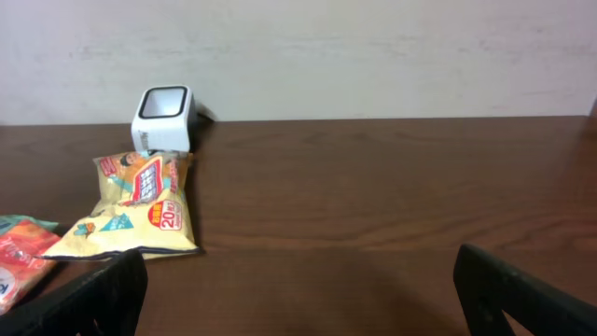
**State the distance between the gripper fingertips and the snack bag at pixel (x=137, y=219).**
Around 25.8cm

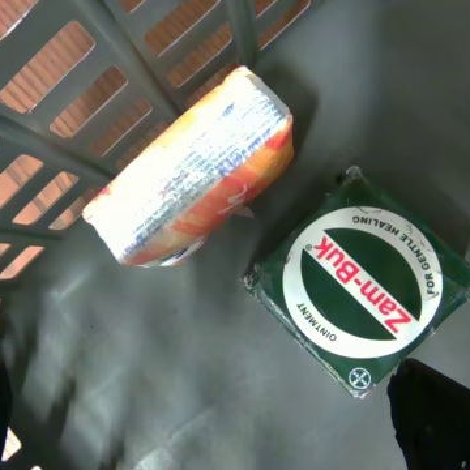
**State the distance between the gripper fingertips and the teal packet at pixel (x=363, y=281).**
Around 8.8cm

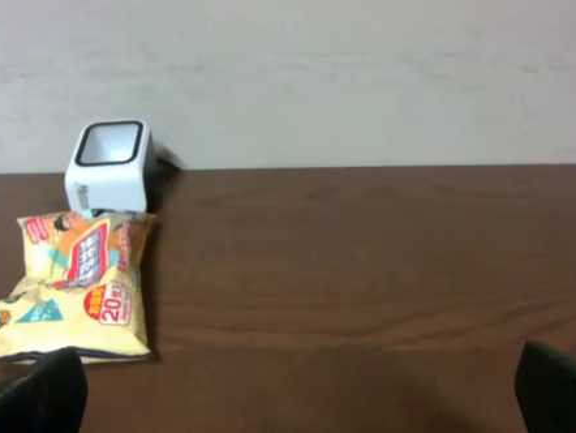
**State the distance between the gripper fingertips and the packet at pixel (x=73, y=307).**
Around 25.8cm

